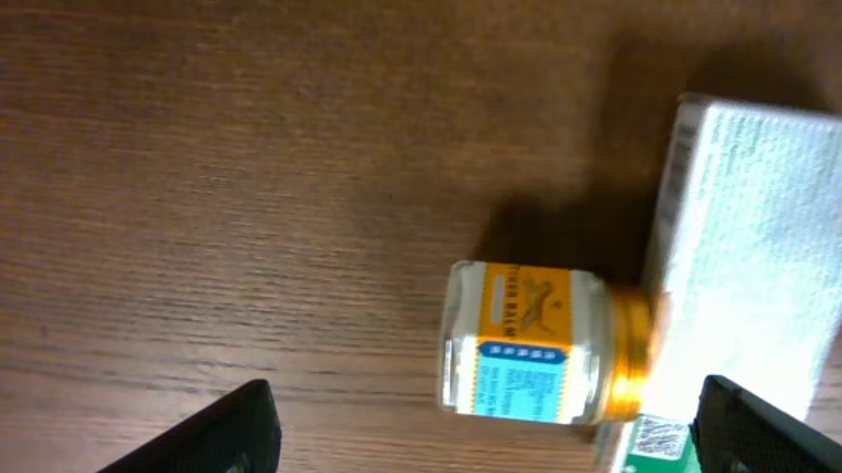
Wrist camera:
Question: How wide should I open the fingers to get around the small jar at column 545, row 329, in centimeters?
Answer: approximately 5.6cm

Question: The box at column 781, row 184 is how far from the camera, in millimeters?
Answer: approximately 125mm

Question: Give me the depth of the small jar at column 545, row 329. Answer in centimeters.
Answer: approximately 12.7cm

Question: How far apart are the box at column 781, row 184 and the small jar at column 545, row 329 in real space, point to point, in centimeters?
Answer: approximately 7.0cm

